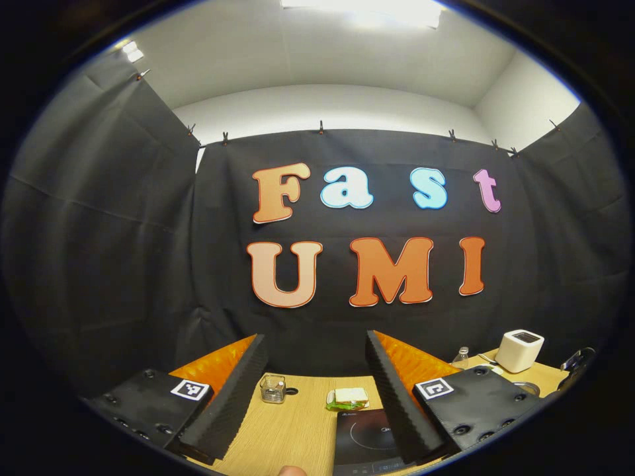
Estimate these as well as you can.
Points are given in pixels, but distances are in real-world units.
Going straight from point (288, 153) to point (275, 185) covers 197 millimeters.
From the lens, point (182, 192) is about 739 millimeters away.
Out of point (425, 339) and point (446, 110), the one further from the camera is point (446, 110).
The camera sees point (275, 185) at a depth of 865 millimeters.
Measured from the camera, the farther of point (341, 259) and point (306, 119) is point (306, 119).
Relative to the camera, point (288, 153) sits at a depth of 902 millimeters.
